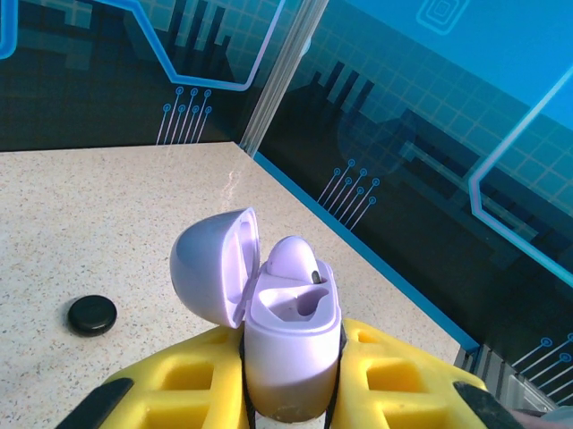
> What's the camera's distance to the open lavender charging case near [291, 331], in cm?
6.3 cm
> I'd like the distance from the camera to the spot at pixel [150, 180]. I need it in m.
0.638 m
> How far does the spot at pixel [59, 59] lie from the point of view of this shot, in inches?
20.0 in
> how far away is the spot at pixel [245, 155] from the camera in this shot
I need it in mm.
893 mm
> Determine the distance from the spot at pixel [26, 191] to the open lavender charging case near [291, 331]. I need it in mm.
566 mm
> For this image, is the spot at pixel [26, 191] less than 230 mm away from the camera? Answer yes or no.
No
